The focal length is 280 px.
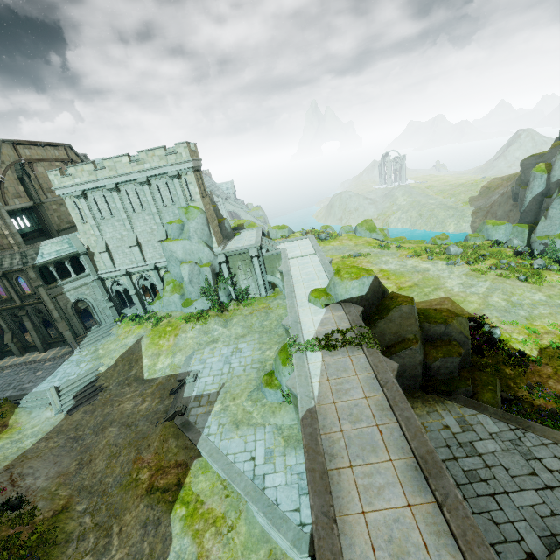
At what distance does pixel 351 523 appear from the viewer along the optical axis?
778 cm

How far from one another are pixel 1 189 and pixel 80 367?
18.3m

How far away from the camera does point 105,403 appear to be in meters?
22.6

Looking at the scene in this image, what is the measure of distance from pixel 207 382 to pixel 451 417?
15843 mm

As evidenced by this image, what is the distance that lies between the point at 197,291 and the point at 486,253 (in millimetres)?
31631

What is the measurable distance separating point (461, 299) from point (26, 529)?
107 feet

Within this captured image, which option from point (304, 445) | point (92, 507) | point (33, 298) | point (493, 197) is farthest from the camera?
point (493, 197)

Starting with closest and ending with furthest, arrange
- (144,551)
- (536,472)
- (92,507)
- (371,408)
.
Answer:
1. (371,408)
2. (536,472)
3. (144,551)
4. (92,507)

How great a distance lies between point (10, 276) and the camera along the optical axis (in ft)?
88.7

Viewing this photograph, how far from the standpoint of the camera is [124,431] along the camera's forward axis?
19531 mm

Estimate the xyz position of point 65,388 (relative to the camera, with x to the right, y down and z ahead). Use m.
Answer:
(-18.34, 9.23, 23.91)

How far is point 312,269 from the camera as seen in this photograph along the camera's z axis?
2480 cm

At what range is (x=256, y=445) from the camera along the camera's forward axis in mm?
15695

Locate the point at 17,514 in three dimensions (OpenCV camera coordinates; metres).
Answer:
(-14.16, 12.60, 15.08)

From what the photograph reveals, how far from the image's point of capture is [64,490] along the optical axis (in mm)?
16812

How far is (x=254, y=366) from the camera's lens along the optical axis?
2183 cm

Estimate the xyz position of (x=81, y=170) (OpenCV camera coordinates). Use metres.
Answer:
(-19.01, -10.53, 26.86)

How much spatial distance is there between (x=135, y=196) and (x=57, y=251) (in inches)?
382

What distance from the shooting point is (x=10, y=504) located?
15.3m

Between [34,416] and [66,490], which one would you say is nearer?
[66,490]

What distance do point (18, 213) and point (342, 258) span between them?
47.9m

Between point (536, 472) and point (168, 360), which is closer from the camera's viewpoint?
point (536, 472)

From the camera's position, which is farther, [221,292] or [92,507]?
[221,292]
